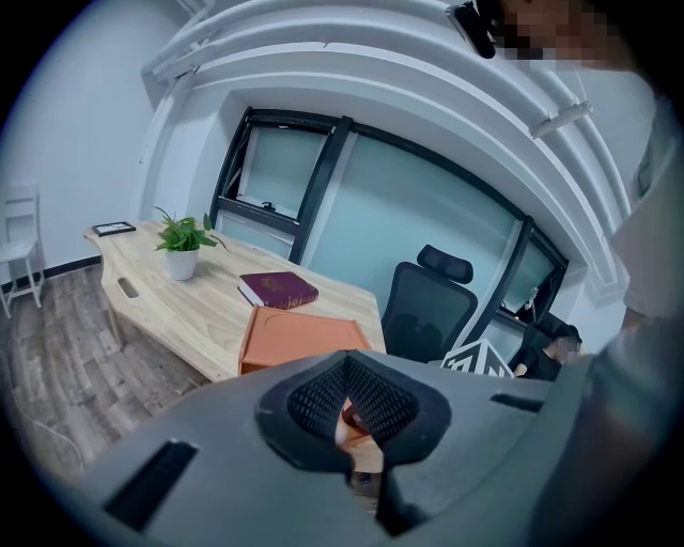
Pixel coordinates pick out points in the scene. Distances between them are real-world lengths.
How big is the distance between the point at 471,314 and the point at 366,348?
83.3cm

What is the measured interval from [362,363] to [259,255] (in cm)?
85.6

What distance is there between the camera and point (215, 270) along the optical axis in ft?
1.618

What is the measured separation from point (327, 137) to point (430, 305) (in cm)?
133.2

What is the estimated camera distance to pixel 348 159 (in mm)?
1051

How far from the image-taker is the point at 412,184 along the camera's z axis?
3.383ft

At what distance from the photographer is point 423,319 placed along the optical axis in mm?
840

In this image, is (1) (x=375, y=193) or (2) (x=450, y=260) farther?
(1) (x=375, y=193)

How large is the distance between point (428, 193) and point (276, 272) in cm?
113.8

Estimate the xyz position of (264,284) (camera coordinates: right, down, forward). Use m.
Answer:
(-0.241, 0.036, 0.465)

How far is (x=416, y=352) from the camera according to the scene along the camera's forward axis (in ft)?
2.716

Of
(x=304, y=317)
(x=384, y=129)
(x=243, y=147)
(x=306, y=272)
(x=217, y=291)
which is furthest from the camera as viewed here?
(x=243, y=147)

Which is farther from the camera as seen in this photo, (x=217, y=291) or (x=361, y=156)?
(x=361, y=156)

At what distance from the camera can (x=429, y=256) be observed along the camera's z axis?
0.907 metres

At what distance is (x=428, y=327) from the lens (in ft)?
2.723

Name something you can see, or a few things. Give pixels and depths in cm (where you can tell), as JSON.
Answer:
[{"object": "dark red book", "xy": [279, 287], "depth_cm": 48.7}, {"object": "potted plant", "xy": [181, 245]}, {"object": "black office chair", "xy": [428, 311], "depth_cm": 84.1}]

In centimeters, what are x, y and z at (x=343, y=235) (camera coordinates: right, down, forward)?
(0.3, -28.0, 118.8)

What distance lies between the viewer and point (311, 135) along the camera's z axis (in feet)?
3.481
